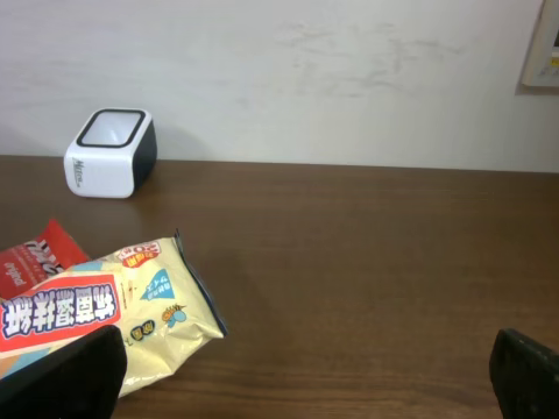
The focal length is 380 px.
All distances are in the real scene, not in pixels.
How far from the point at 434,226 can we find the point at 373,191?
11.2 centimetres

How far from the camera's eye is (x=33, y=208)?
1.619 ft

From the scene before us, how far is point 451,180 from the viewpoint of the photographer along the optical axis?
0.578 metres

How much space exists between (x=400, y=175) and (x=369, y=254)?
9.14 inches

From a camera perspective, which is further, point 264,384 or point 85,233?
point 85,233

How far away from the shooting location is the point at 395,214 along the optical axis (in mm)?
486

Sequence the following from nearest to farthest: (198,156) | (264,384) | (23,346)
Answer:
(23,346), (264,384), (198,156)

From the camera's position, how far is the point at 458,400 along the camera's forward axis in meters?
0.257

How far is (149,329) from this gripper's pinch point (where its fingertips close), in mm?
213

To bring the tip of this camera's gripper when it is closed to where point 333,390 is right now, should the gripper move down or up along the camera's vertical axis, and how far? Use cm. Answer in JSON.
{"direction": "down", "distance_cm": 9.5}

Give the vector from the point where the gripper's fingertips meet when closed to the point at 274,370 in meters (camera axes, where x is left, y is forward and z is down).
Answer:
(0.010, 0.188, 0.086)

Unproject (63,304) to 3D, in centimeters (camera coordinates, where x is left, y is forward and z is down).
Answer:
(14.8, 27.0, 6.5)

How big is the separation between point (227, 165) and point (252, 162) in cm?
4.1

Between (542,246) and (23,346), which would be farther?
(542,246)

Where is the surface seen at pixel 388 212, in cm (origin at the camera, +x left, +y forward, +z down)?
(-14.4, 48.9, 0.4)

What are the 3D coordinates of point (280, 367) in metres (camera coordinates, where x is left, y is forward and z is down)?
(-0.001, 0.284, 0.119)

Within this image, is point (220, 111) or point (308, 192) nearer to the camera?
point (308, 192)

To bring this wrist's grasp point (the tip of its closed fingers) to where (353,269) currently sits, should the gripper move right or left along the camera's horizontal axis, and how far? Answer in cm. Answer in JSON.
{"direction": "right", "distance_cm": 7.0}

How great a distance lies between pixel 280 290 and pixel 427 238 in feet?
0.642

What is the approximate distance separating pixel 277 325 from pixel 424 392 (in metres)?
0.125

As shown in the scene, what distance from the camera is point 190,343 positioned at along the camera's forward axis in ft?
0.910

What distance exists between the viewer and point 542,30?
50.5cm

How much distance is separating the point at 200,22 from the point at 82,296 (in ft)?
1.349

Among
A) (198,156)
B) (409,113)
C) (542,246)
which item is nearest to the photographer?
(542,246)

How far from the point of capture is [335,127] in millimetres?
595

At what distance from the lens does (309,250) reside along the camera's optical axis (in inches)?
16.35

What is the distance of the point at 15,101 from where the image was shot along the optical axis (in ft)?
1.989
